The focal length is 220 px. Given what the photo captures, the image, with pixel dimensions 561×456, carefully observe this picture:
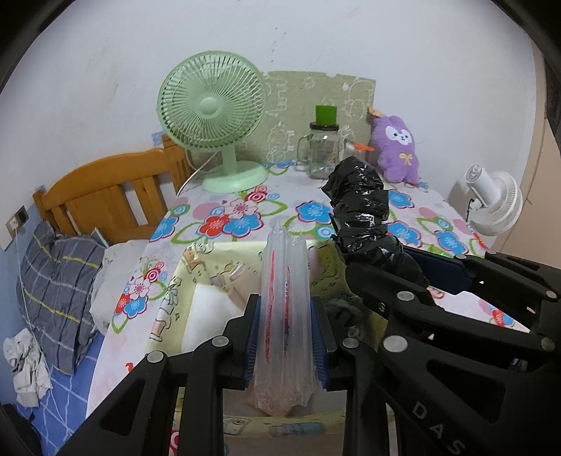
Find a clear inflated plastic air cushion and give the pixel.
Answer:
(286, 298)

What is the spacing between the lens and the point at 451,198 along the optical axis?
2.389 ft

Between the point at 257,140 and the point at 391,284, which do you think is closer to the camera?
the point at 391,284

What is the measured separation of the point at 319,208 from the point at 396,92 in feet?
1.610

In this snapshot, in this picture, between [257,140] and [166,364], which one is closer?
[166,364]

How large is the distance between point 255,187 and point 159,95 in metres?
0.310

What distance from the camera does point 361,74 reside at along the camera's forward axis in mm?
447

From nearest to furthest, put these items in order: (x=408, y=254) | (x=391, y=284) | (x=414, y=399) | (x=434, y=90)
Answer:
(x=414, y=399) < (x=391, y=284) < (x=408, y=254) < (x=434, y=90)

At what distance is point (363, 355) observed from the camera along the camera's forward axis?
0.211ft

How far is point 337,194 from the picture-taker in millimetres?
128

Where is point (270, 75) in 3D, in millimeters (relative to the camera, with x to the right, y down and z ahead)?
(-35, -463, 453)

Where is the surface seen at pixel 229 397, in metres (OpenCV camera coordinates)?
(-0.050, 0.142, 0.161)

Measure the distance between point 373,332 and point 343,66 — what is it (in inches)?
25.32

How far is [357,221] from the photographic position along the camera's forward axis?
11.4 centimetres

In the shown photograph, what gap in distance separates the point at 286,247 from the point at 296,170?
19.44 inches

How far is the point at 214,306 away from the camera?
0.570 ft

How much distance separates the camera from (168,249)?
341mm

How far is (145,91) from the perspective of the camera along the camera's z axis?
1.376ft
